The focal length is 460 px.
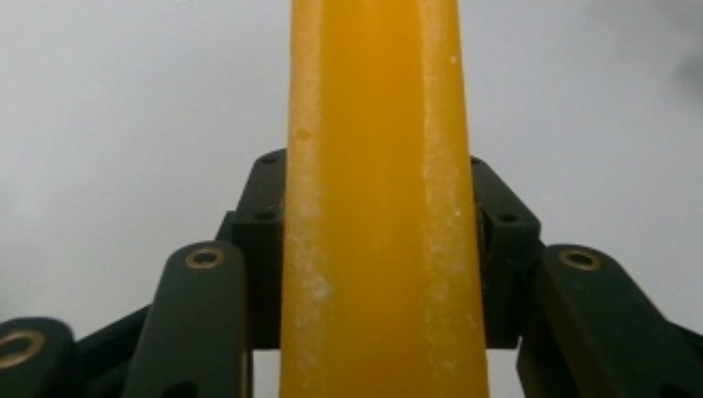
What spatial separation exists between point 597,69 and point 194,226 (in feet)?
0.789

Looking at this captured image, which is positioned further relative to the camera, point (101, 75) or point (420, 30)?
point (101, 75)

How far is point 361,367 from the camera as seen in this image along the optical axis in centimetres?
7.1

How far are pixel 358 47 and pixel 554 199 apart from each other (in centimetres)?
18.7

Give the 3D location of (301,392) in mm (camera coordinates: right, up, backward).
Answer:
(-8, -29, -70)

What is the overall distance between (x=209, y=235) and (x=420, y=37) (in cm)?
16.4

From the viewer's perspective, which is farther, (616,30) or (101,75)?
(616,30)

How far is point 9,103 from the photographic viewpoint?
24.0cm

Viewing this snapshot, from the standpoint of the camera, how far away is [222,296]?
0.223 ft

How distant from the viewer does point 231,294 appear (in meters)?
0.068

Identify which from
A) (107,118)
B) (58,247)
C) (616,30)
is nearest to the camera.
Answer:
(58,247)

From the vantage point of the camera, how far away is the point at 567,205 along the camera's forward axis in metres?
0.241

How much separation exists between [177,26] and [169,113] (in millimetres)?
58

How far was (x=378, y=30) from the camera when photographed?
90 millimetres

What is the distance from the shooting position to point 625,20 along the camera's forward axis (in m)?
0.284

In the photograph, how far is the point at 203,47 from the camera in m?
0.259

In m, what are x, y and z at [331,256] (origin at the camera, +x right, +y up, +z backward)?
(-0.003, -0.009, -0.076)

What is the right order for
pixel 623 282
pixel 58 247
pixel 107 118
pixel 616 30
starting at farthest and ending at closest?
1. pixel 616 30
2. pixel 107 118
3. pixel 58 247
4. pixel 623 282

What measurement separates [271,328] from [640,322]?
2.29 inches

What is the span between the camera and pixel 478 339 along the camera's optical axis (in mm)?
73

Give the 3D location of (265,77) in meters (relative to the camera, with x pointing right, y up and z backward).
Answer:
(-0.048, 0.067, -0.254)

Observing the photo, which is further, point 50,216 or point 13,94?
point 13,94

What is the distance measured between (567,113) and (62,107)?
27.5 centimetres
